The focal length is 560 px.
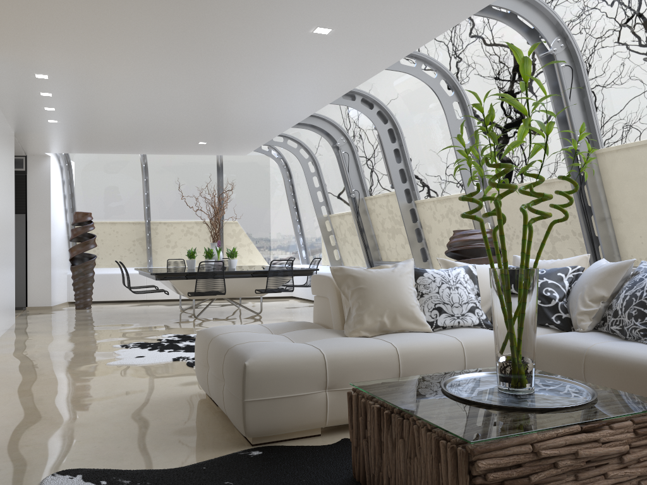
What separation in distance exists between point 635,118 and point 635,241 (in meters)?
1.10

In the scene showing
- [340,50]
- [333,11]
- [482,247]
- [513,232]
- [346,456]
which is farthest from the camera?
[513,232]

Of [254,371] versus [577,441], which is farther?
[254,371]

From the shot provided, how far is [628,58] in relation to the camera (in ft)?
15.3

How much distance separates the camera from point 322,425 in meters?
3.05

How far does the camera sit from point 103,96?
668cm

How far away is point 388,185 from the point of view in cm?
872

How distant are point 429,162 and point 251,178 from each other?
18.1 feet

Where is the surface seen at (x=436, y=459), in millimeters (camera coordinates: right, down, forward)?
(381, 733, 1892)

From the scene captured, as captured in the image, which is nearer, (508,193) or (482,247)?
(508,193)

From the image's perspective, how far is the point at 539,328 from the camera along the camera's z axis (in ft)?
12.4

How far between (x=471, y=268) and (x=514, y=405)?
6.74ft

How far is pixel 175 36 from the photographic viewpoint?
15.9 ft

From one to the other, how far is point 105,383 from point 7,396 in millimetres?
680

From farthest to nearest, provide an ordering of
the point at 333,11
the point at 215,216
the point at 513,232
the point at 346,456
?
1. the point at 215,216
2. the point at 513,232
3. the point at 333,11
4. the point at 346,456

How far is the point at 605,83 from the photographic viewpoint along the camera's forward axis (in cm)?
493

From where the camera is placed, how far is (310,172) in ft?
35.4

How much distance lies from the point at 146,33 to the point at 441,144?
3.95 metres

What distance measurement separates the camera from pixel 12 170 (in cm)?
840

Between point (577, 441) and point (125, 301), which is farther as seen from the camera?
point (125, 301)

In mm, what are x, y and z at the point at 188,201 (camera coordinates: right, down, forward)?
(-2915, -881, 12107)

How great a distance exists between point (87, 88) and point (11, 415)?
4.02 metres

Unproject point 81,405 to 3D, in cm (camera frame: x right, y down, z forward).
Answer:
(-163, 110, 379)
